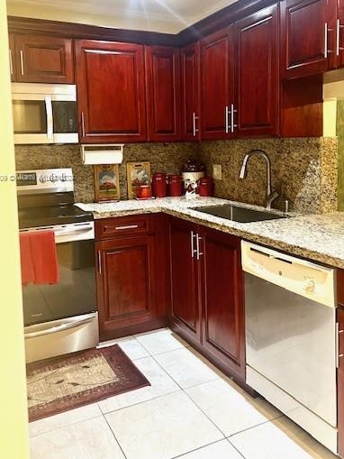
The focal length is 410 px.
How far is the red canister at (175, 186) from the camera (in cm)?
344.7
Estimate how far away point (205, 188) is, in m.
3.38
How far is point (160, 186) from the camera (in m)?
3.39
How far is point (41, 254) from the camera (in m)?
2.44
